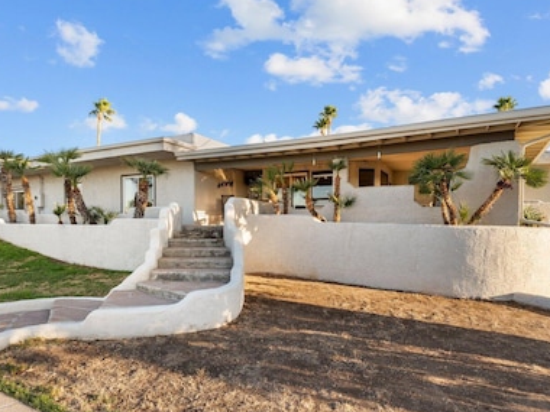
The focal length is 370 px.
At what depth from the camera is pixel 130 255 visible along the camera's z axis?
35.3 feet

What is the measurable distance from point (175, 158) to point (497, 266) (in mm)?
11522

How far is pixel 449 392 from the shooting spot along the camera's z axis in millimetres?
4000

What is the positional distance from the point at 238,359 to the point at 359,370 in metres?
1.55

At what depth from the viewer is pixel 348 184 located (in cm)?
1323

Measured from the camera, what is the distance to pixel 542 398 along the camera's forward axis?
157 inches

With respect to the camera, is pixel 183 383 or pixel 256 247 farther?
pixel 256 247

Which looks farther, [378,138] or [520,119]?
[378,138]

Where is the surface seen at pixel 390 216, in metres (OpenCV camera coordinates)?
(3.78, 0.40, 12.36)

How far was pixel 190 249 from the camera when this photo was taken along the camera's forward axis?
9.17m

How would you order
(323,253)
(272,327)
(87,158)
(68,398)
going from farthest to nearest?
(87,158) > (323,253) > (272,327) > (68,398)

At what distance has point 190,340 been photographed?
5.22 m

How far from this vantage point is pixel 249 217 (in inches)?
458

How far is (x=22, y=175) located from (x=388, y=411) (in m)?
15.6

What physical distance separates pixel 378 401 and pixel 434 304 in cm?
530

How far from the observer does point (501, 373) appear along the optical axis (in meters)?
4.61

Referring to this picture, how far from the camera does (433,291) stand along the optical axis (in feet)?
30.7

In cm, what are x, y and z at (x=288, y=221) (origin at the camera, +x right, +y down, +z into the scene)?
(39, 55, 1130)

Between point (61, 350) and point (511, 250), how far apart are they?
32.0ft

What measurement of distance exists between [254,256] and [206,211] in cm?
485

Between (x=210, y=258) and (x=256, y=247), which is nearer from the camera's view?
(x=210, y=258)

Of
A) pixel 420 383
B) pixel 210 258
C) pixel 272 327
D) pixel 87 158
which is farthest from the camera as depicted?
pixel 87 158

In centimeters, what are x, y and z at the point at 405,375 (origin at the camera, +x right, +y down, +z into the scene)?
(160, 210, 441)
